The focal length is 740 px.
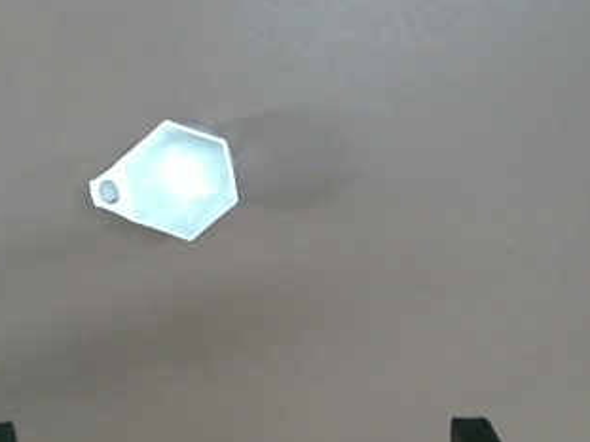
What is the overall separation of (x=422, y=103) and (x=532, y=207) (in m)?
0.129

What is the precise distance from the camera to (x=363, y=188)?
621mm

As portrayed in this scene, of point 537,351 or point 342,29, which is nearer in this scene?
point 342,29

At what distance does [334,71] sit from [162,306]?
249mm

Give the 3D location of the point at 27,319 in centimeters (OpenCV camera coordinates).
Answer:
(-23.3, 8.5, 64.2)

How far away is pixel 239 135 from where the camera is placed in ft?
2.010

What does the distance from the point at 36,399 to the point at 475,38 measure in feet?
1.605

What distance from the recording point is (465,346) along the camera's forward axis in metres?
0.646

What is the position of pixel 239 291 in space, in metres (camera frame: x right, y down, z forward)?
(-0.047, 0.059, 0.637)

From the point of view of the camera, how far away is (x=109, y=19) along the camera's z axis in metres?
0.593

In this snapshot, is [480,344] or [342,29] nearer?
[342,29]

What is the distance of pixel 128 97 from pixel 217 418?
0.290 m

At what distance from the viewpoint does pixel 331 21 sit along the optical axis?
1.948 feet

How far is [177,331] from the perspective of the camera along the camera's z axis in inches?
25.36

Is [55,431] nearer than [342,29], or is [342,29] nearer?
[342,29]

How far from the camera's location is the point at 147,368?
651 millimetres

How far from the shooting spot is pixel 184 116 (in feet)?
2.000

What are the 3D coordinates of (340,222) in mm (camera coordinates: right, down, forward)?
(38, 1, 626)

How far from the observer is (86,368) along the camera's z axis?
0.651 m

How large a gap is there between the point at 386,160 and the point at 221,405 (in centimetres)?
25.8

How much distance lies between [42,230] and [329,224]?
24.5 cm
